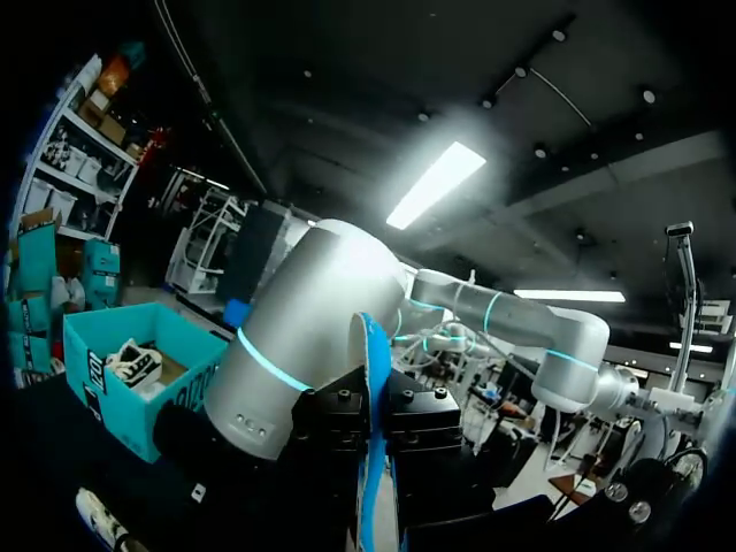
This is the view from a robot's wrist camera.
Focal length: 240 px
- Need depth of the spot at pixel (281, 395) from the camera.
- 0.13m
- please estimate depth for the spot at pixel (551, 322)
- 0.36m
- Between the spot at pixel (386, 292) and the spot at pixel (551, 322), what's the distance?
- 0.38m
- Is the separation between the spot at pixel (562, 168) and the camera under 3.6m?
- yes
- From the camera, how far is the spot at pixel (484, 213)?
- 2.68m
